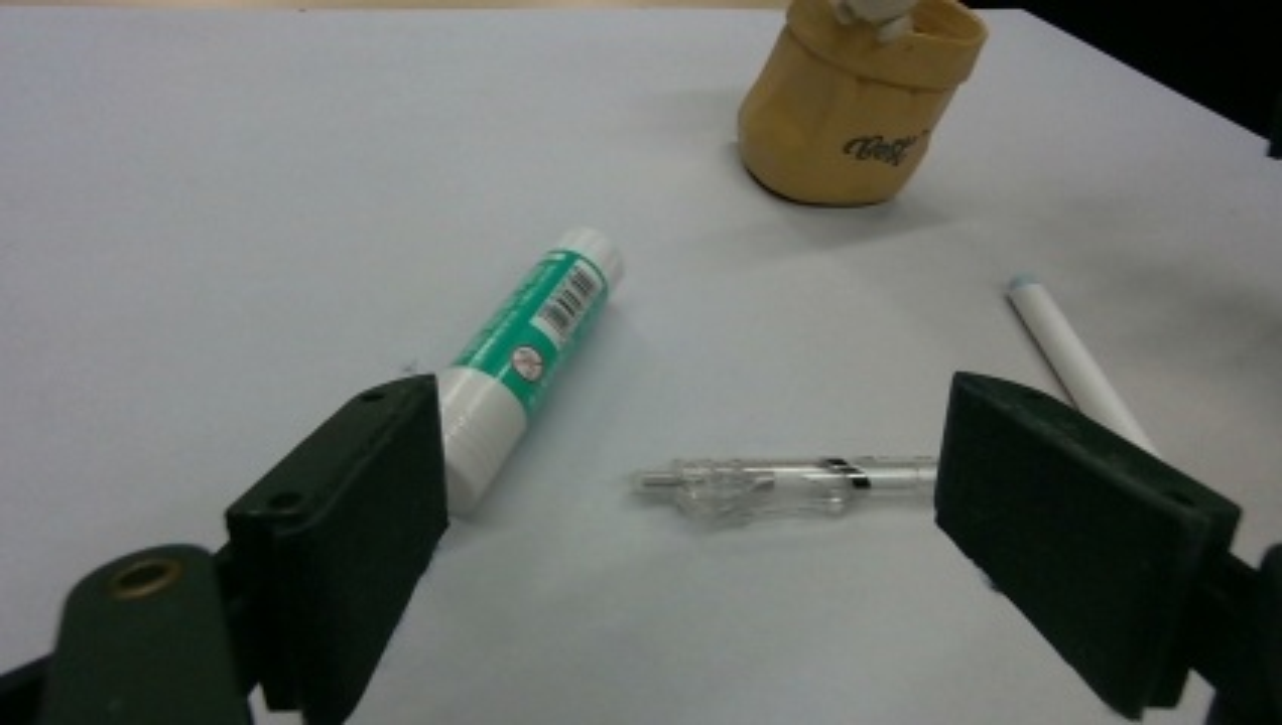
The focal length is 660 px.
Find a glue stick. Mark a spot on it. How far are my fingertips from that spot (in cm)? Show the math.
Where the fingertips would meet: at (696, 406), depth ~ 11.4 cm
Glue stick: at (497, 382), depth ~ 16.3 cm
Forward = object depth - fingertip depth = 16.3 - 11.4 = 4.9 cm
Right of the fingertips ~ -4.5 cm
Down from the fingertips ~ -0.3 cm
Distance = sqrt(forward**2 + right**2 + down**2) = sqrt(4.9**2 + (-4.5)**2 + (-0.3)**2) = 6.7 cm
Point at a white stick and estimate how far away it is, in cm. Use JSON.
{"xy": [1074, 367], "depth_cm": 23.6}
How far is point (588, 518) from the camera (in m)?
0.168
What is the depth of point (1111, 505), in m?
0.061
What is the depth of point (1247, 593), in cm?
5.7
